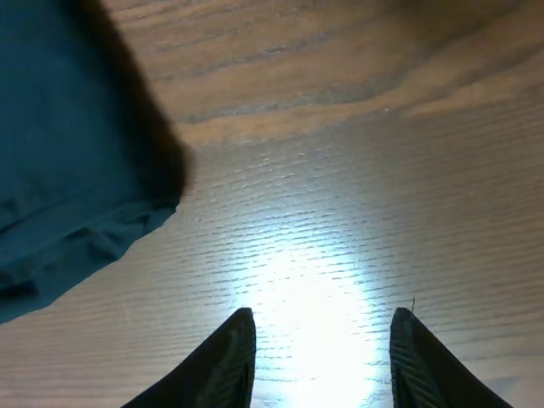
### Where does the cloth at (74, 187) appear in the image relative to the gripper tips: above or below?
above

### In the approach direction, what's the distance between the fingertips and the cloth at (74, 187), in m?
~0.108 metres

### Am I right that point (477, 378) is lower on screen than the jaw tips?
yes

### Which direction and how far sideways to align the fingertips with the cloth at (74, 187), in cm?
13.5 centimetres to the left

